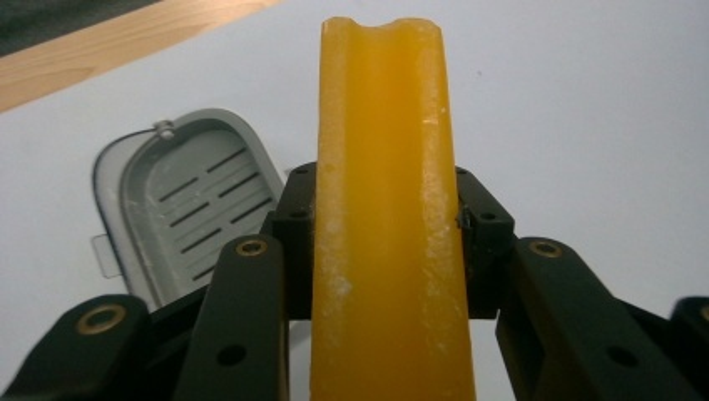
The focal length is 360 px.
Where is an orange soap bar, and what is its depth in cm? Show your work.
Location: (390, 306)
Edges: (315, 209), (457, 209)
Apparent size = 457 - 315 = 142 px
Real size ≈ 3.2 cm
Depth = focal length · real size / apparent size = 360 · 3.2 / 142 = 8.1 cm
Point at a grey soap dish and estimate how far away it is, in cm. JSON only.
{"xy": [188, 179], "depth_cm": 19.9}
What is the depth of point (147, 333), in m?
0.060
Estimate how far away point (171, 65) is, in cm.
25.4
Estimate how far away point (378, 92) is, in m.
0.091
